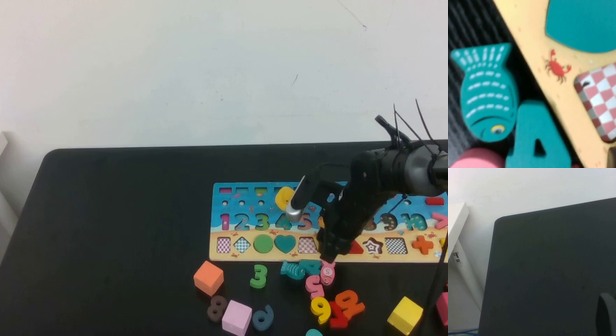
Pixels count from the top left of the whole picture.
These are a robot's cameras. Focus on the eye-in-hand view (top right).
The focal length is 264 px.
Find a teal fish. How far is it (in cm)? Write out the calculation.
Pixel: (485, 95)
Endpoints: (480, 46), (494, 141)
Size in the image = √((494 - 480)² + (141 - 46)²) = 96 px
Real size ≈ 3.9 cm
Depth = focal length · real size / size in the image = 264 · 3.9 / 96 = 10.7 cm
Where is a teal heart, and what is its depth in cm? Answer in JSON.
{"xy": [589, 14], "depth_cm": 10.5}
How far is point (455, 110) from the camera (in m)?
0.12
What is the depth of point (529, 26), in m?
0.11
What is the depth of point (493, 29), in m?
0.11
